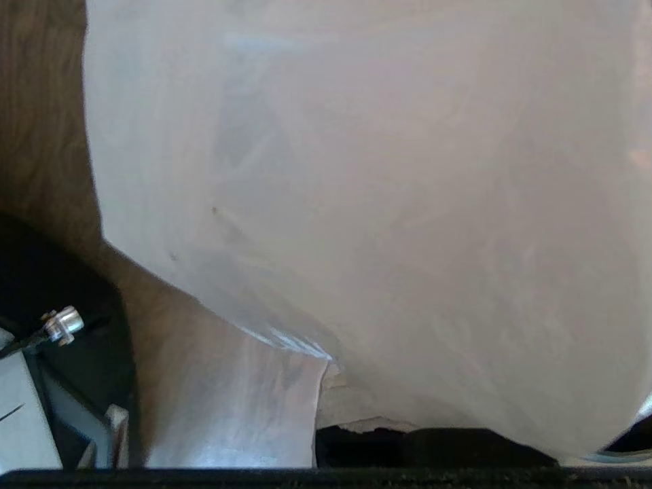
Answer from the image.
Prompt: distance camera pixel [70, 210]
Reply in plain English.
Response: I'd say 586 millimetres.

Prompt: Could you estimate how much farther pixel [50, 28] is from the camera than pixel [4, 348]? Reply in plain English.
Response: Around 91 millimetres, I think.

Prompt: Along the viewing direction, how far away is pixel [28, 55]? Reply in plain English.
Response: Looks like 518 millimetres.

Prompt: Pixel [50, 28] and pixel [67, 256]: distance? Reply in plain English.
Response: Around 263 millimetres, point to point.

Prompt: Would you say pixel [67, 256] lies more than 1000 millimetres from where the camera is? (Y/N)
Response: N.

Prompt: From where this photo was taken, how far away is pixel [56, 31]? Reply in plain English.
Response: Looks like 510 millimetres.

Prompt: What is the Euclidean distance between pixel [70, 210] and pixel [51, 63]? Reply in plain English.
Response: Around 174 millimetres, point to point.

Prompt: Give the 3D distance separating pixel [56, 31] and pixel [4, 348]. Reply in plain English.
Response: Looks like 341 millimetres.

